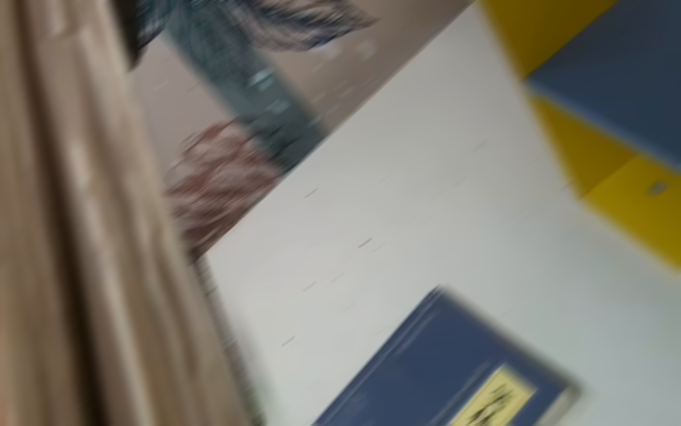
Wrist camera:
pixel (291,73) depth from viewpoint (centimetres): 74.9
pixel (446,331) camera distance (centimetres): 49.4
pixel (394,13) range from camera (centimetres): 77.8
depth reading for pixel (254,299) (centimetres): 63.9
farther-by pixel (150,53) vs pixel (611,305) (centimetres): 18.8
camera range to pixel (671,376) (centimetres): 41.9
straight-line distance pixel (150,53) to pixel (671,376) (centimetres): 57.3
